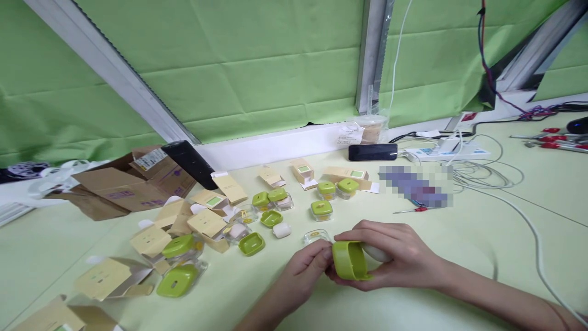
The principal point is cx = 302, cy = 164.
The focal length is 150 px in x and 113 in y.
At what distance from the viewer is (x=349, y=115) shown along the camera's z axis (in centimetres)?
65.9

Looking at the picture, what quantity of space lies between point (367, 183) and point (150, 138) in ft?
2.735

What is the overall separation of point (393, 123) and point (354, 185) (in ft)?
1.475

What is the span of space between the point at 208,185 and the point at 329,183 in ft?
1.311

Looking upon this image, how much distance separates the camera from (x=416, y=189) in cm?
39.6

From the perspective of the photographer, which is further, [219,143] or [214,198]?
[219,143]

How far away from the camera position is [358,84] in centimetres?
56.2

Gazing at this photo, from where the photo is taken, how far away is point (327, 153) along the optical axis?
0.630 meters

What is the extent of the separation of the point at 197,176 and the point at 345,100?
67.3cm

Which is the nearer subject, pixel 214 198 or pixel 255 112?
pixel 214 198

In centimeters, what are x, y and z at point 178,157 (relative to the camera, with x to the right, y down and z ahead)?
(-34.2, -2.5, 40.7)

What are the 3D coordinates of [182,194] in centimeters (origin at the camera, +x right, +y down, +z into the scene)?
(-40.1, 13.4, 49.2)

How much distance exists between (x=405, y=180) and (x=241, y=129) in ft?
2.119

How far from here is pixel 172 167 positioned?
19.02 inches

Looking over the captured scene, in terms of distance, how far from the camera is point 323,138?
623 millimetres

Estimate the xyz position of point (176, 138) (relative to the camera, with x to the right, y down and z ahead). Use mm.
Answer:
(-465, -126, 543)

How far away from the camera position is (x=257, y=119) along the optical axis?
607 mm

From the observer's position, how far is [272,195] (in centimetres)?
36.4

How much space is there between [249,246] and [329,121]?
0.647 m

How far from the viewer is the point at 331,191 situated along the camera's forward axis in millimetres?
373
